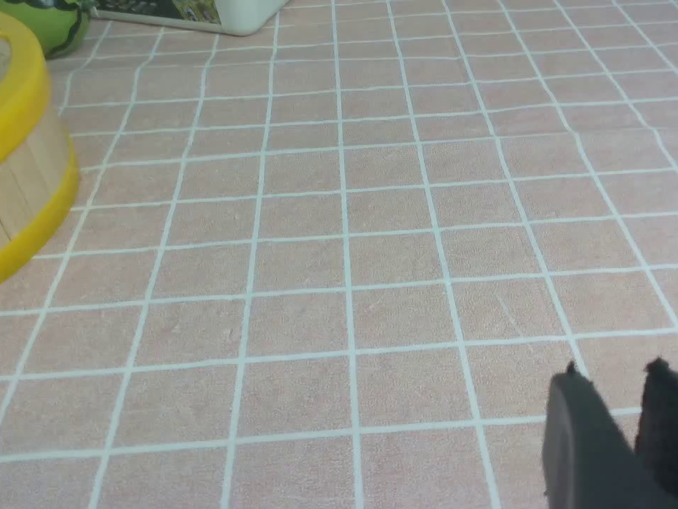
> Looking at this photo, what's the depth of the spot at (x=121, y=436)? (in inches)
10.1
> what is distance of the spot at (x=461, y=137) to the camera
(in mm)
398
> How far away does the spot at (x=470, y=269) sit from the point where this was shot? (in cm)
31.0
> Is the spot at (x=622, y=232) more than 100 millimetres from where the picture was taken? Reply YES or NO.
YES.
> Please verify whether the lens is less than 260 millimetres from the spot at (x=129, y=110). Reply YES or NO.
NO.
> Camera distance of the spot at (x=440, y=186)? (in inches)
14.3
